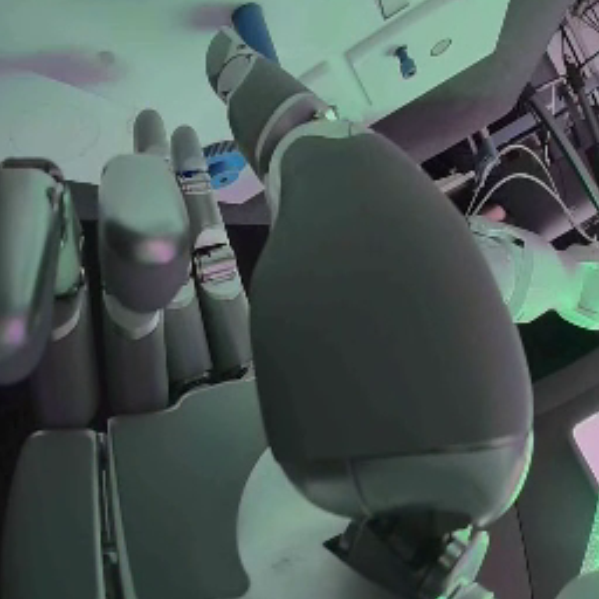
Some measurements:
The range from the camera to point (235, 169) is 28.7 centimetres.
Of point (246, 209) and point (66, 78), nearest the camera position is point (66, 78).
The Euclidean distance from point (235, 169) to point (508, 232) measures 33.2 centimetres.
